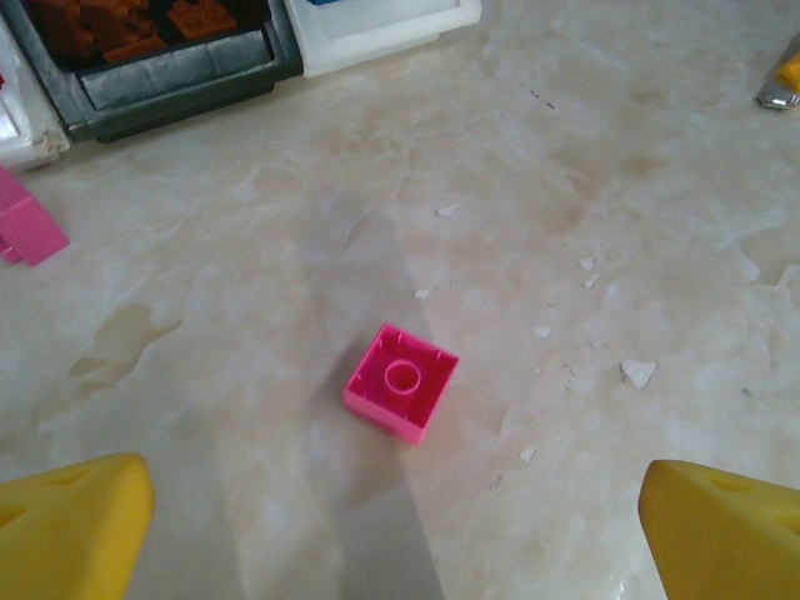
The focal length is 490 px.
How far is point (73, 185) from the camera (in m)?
0.245
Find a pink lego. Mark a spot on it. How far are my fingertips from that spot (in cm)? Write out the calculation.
Where the fingertips would meet: at (395, 483), depth ≈ 9.4 cm
Pink lego: at (395, 388), depth ≈ 17.8 cm
Forward = object depth - fingertip depth = 17.8 - 9.4 = 8.4 cm
Right of the fingertips ≈ 0.1 cm
Down from the fingertips ≈ -0.4 cm
Total distance = √(forward² + right² + down²) = √(8.4² + 0.1² + (-0.4)²) = 8.4 cm
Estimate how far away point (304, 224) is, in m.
0.240
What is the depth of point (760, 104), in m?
0.313
